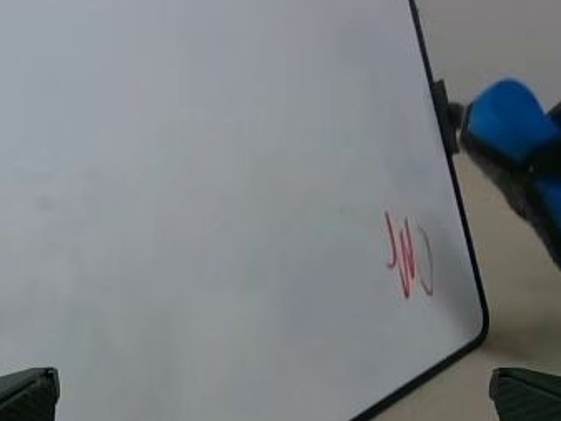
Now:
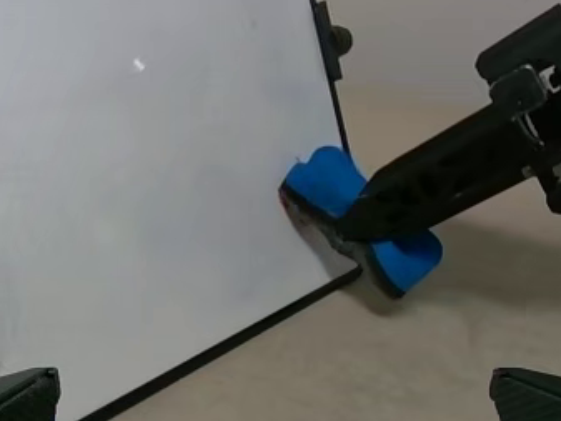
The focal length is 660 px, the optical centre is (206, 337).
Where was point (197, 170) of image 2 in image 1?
[331, 249]
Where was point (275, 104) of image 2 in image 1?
[399, 181]
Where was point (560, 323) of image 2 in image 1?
out of view
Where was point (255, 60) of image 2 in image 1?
[380, 141]
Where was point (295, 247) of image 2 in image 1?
[420, 319]
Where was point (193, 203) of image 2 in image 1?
[328, 281]
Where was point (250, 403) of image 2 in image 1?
out of view
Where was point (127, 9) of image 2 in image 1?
[268, 101]
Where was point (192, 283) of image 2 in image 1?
[328, 359]
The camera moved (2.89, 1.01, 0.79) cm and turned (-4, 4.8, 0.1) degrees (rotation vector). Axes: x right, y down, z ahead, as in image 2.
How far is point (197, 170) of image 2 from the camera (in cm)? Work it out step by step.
Same point in image 1: (331, 249)
Lens distortion: small
Without the rotation = (331, 249) rotated by (4, -4.8, -0.1) degrees = (275, 203)
Shift in x = 275 − 197 = 78 px
Pixels from centre = 275 − 206 = 69 px
Depth = (focal length × move right − pixels from centre × move ahead) / shift = (660 × 2.89 − 69 × 0.79) / 78 = (1907.4 − 54.51) / 78 = 1852.89 / 78 = 23.8 cm
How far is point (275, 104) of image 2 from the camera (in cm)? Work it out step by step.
Same point in image 1: (399, 181)
Lens distortion: small
Without the rotation = (399, 181) rotated by (4, -4.8, -0.1) degrees = (343, 135)
Shift in x = 343 − 275 = 68 px
Pixels from centre = 343 − 206 = 137 px
Depth = (focal length × move right − pixels from centre × move ahead) / shift = (660 × 2.89 − 137 × 0.79) / 68 = (1907.4 − 108.23) / 68 = 1799.17 / 68 = 26.5 cm
